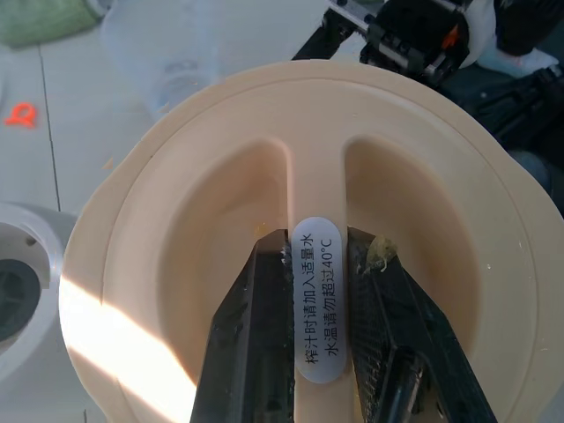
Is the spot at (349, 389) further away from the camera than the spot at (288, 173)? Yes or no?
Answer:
no
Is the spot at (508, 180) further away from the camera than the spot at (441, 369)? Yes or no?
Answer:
yes
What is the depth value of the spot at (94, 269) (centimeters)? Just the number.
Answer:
9.5
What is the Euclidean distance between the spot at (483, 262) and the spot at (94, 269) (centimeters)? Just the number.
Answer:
10.7
